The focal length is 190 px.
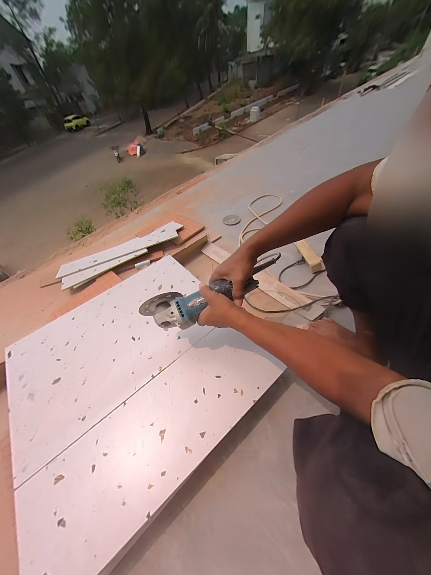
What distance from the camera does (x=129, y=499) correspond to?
356 millimetres

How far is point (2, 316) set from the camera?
31.38 inches

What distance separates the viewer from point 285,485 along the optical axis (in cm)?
42.6

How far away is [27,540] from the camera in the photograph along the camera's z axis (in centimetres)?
33.4

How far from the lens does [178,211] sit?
1238 millimetres

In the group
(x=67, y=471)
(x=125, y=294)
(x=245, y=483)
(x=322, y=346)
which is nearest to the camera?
(x=322, y=346)

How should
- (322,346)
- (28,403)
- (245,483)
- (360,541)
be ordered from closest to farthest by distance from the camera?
(360,541) < (322,346) < (245,483) < (28,403)

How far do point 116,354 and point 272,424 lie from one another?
453 mm

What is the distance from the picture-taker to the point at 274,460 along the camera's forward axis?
0.452 meters

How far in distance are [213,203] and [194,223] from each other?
38.7 centimetres

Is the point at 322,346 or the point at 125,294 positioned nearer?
the point at 322,346

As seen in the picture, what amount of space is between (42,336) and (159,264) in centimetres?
43.1

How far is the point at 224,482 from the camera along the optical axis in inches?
17.08

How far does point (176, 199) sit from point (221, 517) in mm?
1539

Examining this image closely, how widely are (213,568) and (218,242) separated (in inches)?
38.50

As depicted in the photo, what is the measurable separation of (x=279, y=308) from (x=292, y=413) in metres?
0.323

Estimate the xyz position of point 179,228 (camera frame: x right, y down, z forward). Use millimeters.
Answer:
(-195, -328, 1052)

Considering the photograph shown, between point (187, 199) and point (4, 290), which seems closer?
point (4, 290)

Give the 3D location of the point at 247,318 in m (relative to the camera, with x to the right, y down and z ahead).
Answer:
(0.060, 0.055, 0.359)

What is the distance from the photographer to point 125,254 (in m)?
0.911

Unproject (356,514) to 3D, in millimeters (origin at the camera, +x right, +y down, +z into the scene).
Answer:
(113, 181, 154)

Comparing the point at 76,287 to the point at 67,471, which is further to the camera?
the point at 76,287

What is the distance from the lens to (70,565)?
313mm
